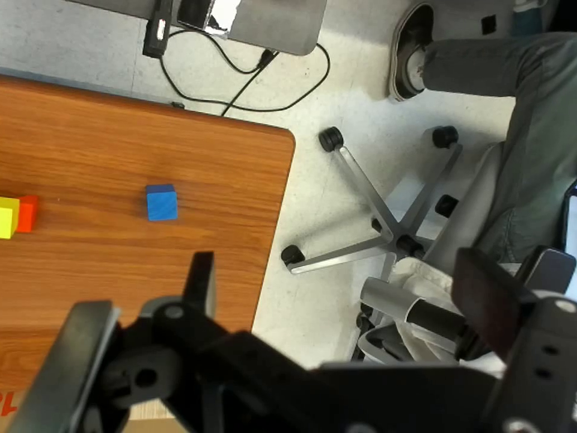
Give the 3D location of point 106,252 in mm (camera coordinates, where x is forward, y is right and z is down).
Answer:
(466, -197, 39)

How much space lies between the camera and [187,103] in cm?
111.7

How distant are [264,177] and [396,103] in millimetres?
907

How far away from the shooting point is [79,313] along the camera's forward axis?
0.349 feet

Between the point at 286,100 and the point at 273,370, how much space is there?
3.772ft

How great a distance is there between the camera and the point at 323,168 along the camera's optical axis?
1.282 metres

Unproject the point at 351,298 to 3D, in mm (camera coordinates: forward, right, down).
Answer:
(1445, 204, 266)

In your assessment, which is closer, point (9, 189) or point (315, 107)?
point (9, 189)

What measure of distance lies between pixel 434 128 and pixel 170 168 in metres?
1.070

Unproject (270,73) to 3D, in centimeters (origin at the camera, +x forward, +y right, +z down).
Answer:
(114.7, -4.9, -37.3)

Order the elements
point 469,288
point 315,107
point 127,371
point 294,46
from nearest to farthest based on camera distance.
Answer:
point 127,371
point 469,288
point 294,46
point 315,107

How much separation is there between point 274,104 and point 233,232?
0.750 m

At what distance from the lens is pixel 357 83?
1.226m

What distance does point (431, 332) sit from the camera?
2.494 feet

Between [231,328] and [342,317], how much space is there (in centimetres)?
96.8

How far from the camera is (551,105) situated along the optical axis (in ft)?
2.468

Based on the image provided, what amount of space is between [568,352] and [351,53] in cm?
119.4

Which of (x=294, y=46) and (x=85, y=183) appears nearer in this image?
(x=85, y=183)

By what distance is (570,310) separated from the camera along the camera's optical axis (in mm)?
119

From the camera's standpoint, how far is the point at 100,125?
41.7 cm

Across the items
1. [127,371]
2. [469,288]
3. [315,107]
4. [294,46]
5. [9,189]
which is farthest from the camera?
[315,107]

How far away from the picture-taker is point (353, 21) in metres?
1.163
